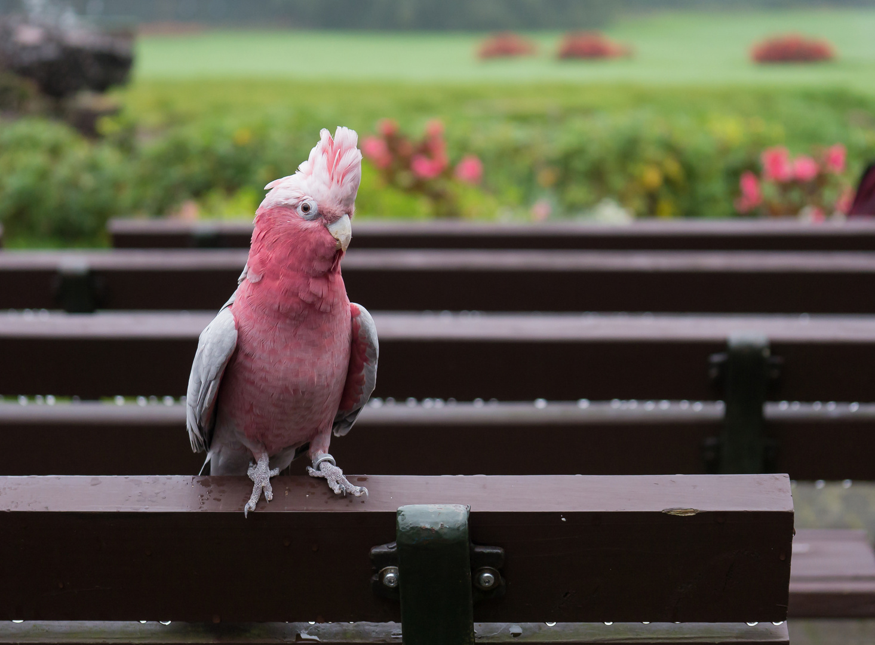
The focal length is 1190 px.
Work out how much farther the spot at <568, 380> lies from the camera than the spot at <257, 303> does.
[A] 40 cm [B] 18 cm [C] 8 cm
B
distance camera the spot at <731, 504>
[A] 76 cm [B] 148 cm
A
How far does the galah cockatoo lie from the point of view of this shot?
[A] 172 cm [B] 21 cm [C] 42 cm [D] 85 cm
D
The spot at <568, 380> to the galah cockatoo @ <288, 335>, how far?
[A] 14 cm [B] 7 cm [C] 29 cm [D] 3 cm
C
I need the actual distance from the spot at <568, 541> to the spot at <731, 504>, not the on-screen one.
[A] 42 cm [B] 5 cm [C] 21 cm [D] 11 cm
D
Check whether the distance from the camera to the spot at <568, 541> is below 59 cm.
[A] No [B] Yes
A
